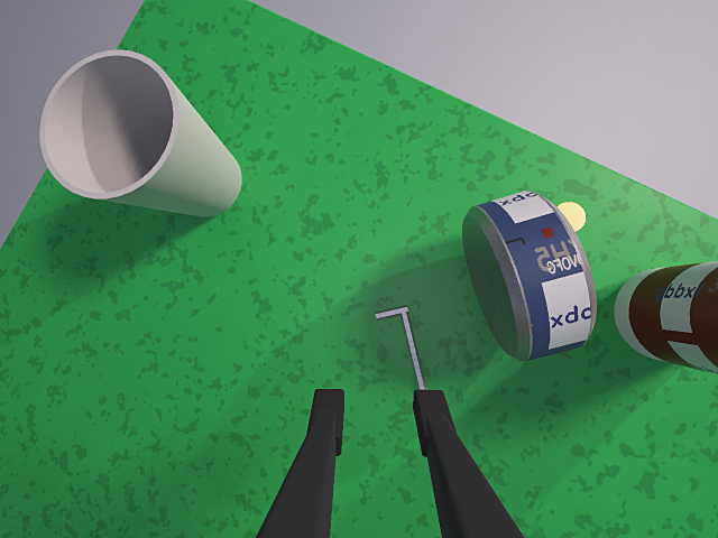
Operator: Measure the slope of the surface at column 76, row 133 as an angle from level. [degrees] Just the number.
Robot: 83
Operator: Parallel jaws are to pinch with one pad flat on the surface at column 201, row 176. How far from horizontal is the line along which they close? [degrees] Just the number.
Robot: 7
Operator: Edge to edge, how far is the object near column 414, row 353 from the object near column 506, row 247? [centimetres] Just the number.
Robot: 4.4
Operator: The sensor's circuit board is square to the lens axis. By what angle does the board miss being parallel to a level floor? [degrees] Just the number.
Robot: 9
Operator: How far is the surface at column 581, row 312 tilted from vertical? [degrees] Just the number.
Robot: 60
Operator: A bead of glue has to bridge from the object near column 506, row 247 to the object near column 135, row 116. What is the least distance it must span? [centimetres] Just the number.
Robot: 14.9
